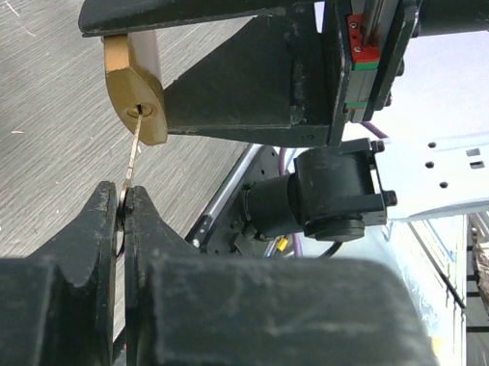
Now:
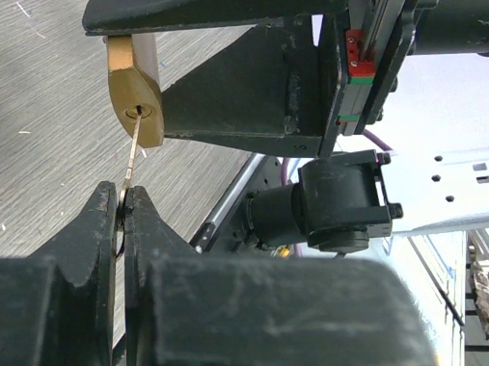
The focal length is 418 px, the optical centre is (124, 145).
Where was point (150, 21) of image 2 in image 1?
moved
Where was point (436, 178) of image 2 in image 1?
[429, 165]
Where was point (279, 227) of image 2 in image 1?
[276, 218]
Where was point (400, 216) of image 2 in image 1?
[394, 203]
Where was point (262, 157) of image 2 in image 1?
[259, 148]
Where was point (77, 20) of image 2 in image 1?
[69, 18]
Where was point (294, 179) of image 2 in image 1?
[291, 169]
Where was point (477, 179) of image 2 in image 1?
[471, 165]
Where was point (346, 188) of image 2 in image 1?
[341, 177]
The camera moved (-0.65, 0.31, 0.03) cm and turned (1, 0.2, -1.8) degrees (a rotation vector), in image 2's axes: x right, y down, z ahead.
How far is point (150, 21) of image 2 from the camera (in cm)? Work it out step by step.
Match in image 1: it moved, so can't triangulate
Estimated depth ≈ 12.8 cm
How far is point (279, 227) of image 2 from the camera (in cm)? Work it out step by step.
Match in image 1: (276, 218)
Lens distortion: small
Corrected for the turn = (276, 218) rotated by (-1, -0.2, 1.8) degrees = (272, 230)
Shift in x = 272 − 279 = -7 px, too small to triangulate
Estimated depth ≈ 43.1 cm
